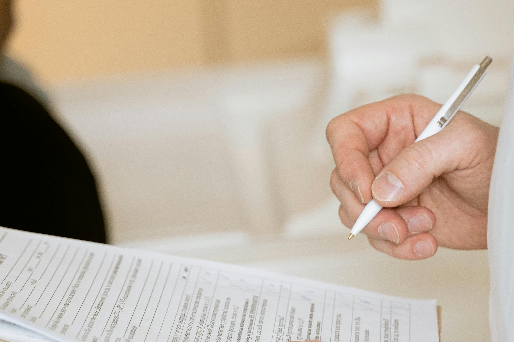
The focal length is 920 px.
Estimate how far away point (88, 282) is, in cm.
46.6
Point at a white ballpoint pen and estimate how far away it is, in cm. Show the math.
Pixel: (432, 130)
Edge pixels: (347, 238), (490, 57)
Size in the image = √((490 - 347)² + (238 - 57)²) = 231 px
Real size ≈ 13.2 cm
Distance = focal length · real size / size in the image = 920 · 13.2 / 231 = 52.6 cm
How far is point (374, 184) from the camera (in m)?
0.504
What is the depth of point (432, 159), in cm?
51.2
